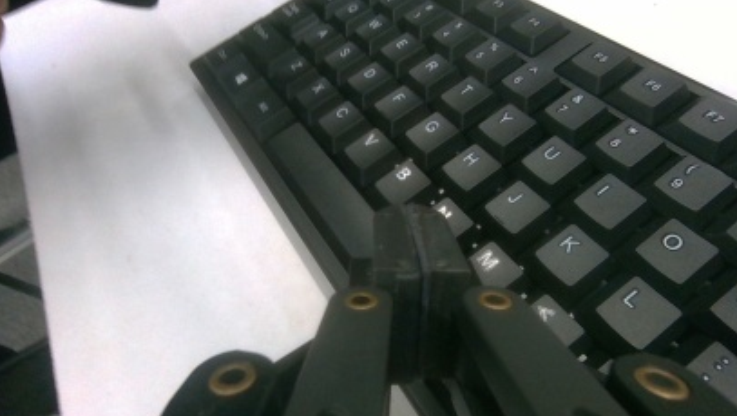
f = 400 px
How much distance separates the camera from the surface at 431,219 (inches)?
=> It's roughly 3.5 inches from the lens.
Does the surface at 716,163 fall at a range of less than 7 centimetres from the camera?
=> nope
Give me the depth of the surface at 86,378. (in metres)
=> About 0.131 metres.
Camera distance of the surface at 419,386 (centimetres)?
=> Its depth is about 8.2 centimetres.
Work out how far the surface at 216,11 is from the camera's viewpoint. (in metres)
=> That's 0.241 metres.
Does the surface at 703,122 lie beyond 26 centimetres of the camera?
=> nope
